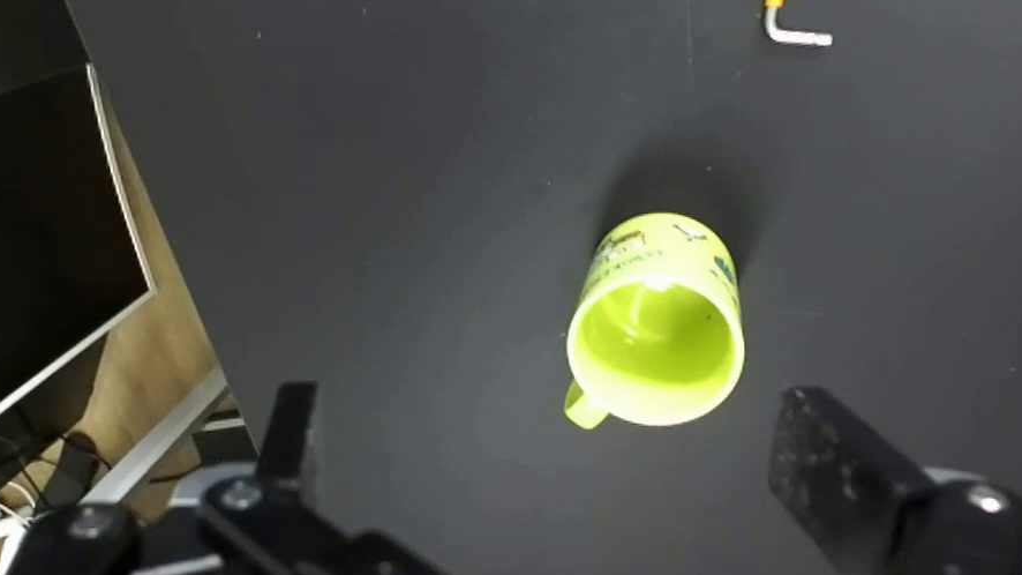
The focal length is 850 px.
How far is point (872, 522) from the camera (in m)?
0.130
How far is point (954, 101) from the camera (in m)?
0.427
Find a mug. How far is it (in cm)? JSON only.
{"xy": [658, 343], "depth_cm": 50.7}
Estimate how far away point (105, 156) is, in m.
1.476
